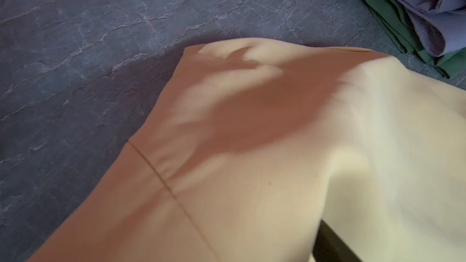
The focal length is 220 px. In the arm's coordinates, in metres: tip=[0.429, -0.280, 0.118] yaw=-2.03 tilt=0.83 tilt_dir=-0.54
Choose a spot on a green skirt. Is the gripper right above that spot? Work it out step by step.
Green skirt: pixel (385, 3)
Spot straight below the gripper: (217, 213)
Offset right in the picture ≈ 0.192 m
Offset up in the picture ≈ 0.208 m
Picture right, in the arm's axes = (cos(yaw), sin(yaw)) = (cos(-2.03), sin(-2.03)) = (-0.443, -0.896)
Picture up, in the arm's axes = (-sin(yaw), cos(yaw)) = (0.896, -0.443)
Move = offset right * picture right + offset up * picture up = 0.192 * (-0.443, -0.896) + 0.208 * (0.896, -0.443) = (0.101, -0.264) m
Target = tip + move = (0.429, -0.280) + (0.101, -0.264) = (0.530, -0.544) m
Distance to move = sqrt(0.101^2 + (-0.264)^2) = 0.283 m
Lined up (within 0.02 m)? 0.283 >= 0.02, so no
